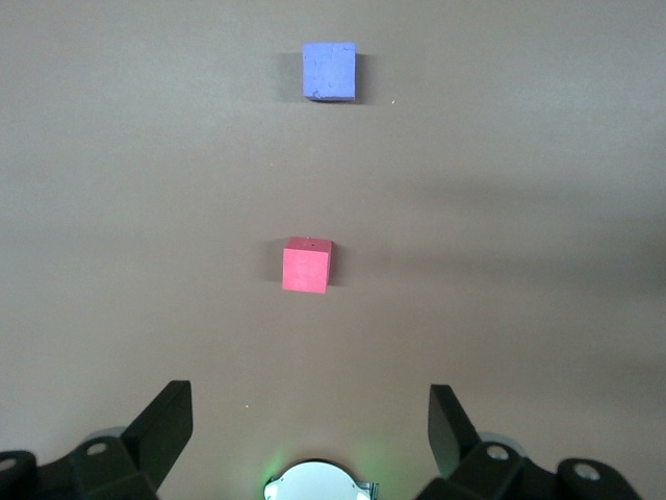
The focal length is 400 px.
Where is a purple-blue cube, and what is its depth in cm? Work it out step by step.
Position in the image: (329, 61)
Endpoints: (329, 43), (329, 100)
Apparent span = 100 − 43 = 57 px
Actual span ≈ 6.3 cm
Distance = focal length × actual span ÷ apparent span = 400 × 6.3 ÷ 57 = 44.2 cm
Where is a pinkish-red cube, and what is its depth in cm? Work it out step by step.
Position in the image: (306, 263)
Endpoints: (303, 291), (309, 237)
Apparent span = √((309 − 303)² + (291 − 237)²) = 54 px
Actual span ≈ 7.8 cm
Distance = focal length × actual span ÷ apparent span = 400 × 7.8 ÷ 54 = 57.8 cm
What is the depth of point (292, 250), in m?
0.536
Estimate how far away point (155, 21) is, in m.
0.516
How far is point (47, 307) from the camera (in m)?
0.645
